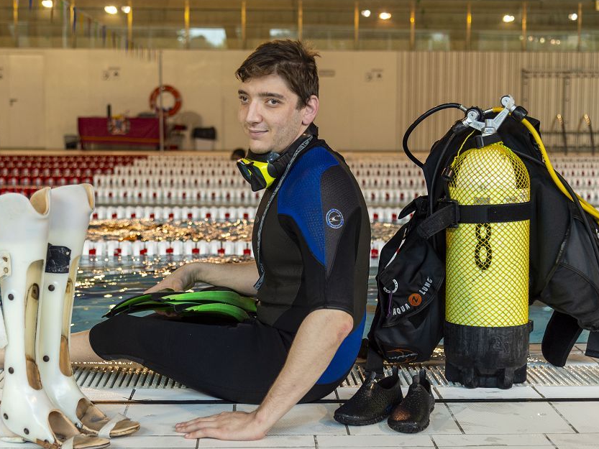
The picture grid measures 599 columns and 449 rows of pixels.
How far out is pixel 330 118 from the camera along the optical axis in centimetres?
2118

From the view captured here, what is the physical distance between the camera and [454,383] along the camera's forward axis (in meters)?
3.10

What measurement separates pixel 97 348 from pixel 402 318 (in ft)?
3.56

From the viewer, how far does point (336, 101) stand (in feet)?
69.2

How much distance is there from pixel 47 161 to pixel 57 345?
12.5 metres

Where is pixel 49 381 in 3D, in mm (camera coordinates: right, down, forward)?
(-733, 459, 2518)

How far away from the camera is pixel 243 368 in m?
2.77

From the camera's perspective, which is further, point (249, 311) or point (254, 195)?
point (254, 195)

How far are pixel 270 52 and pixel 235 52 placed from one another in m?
18.6

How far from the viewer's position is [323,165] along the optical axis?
259 centimetres

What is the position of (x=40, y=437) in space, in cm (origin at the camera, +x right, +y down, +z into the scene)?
(-72, 59, 239)

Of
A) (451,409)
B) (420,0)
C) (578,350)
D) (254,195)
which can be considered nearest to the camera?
(451,409)

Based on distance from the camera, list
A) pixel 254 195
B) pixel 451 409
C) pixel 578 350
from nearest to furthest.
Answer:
pixel 451 409
pixel 578 350
pixel 254 195

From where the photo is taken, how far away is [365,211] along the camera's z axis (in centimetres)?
266

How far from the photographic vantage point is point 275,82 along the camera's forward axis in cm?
256

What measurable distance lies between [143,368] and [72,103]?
18.5 meters

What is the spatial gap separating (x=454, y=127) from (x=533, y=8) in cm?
1891

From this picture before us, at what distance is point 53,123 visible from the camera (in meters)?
20.8

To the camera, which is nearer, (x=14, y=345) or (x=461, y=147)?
(x=14, y=345)

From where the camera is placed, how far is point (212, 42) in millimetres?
20748

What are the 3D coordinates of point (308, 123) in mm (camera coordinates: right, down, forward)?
(29, -316, 2689)

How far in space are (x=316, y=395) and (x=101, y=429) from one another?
70 cm

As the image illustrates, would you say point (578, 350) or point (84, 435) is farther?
point (578, 350)
